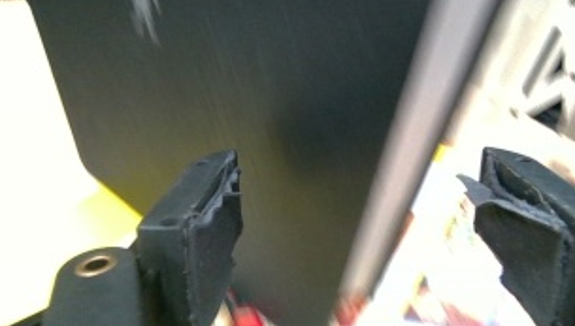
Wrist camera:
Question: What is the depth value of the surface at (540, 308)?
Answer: 72 millimetres

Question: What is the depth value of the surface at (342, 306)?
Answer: 127 millimetres

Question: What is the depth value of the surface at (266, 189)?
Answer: 125 millimetres

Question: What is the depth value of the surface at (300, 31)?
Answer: 95 millimetres

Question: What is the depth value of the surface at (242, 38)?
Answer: 108 millimetres

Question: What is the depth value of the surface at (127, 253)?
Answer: 67 millimetres

